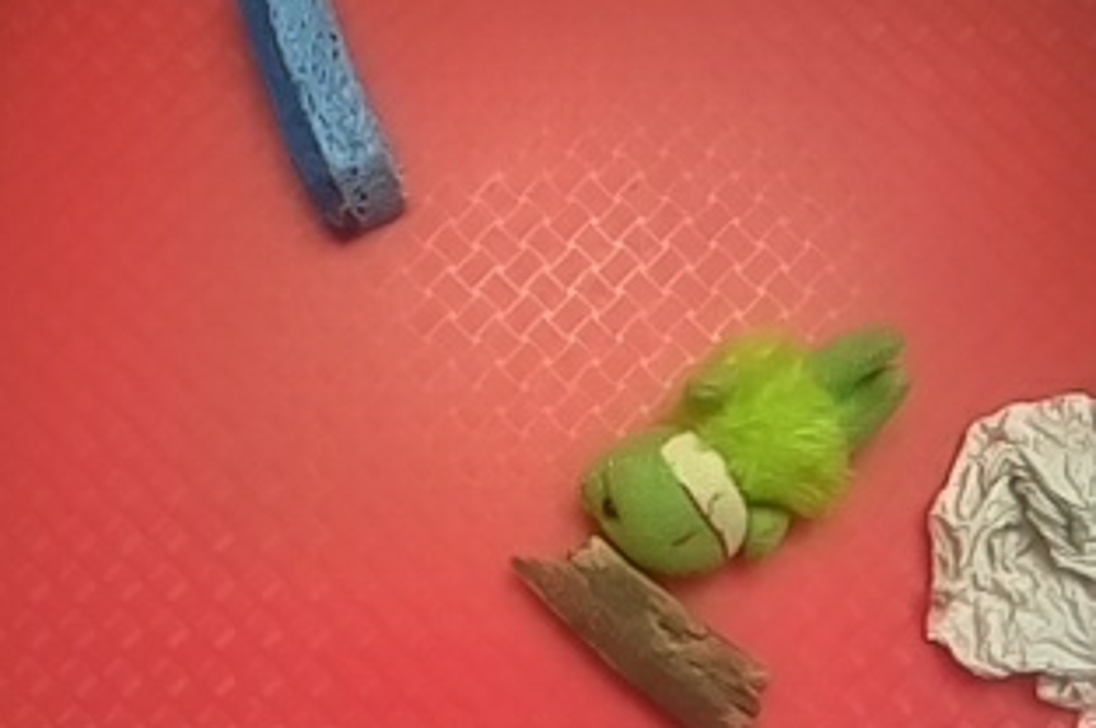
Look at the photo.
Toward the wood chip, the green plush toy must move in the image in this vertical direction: down.
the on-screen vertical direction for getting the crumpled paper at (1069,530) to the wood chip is down
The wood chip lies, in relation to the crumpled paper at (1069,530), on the left side of it in the image.
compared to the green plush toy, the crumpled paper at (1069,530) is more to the right in this shot.
